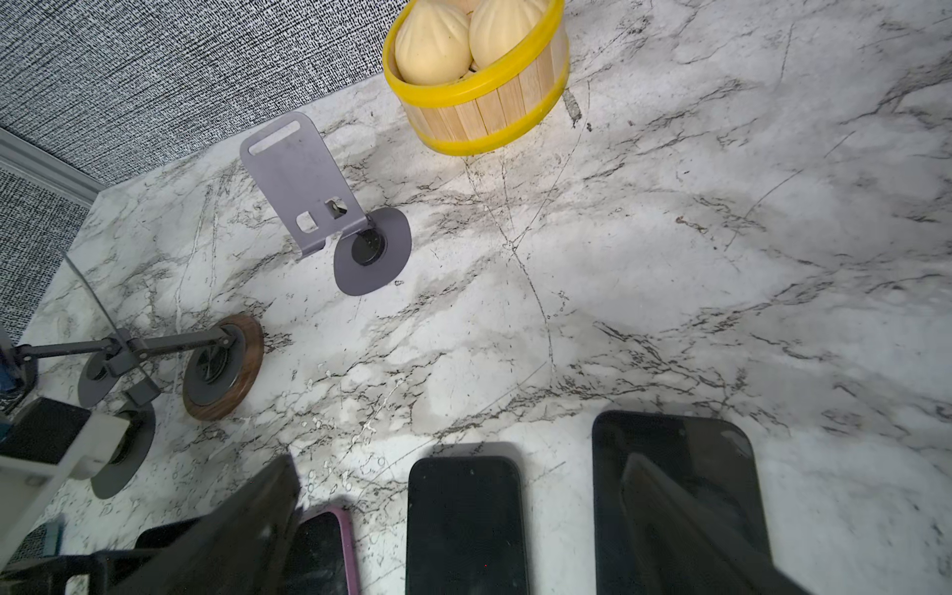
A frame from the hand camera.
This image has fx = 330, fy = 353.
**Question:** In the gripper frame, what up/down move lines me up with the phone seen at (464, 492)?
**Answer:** down 10.3 cm

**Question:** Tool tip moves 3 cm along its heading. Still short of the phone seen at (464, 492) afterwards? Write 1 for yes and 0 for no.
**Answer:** 1

